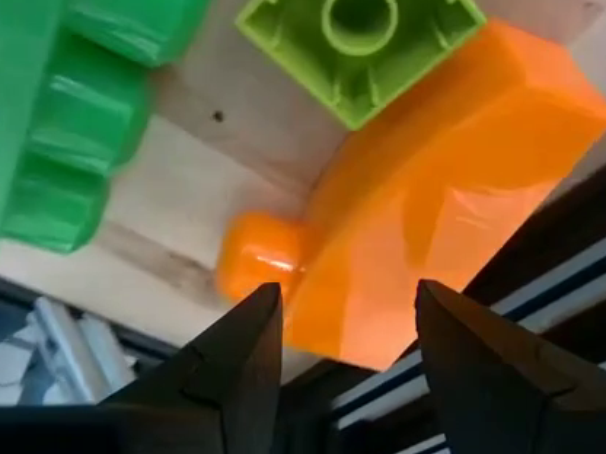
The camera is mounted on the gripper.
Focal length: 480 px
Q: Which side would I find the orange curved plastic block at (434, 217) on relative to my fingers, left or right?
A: Right, judging by the image.
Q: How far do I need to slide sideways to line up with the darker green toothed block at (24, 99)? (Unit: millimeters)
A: Close to 66 millimeters left.
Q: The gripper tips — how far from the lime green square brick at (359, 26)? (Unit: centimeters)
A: Distance is 6.0 centimeters.
